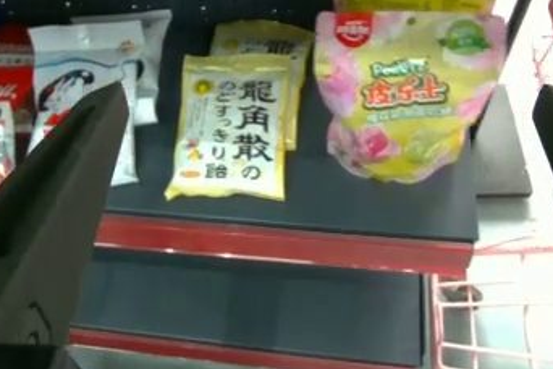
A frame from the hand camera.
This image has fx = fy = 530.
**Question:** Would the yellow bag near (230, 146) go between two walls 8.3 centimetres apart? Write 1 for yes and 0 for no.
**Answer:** 0

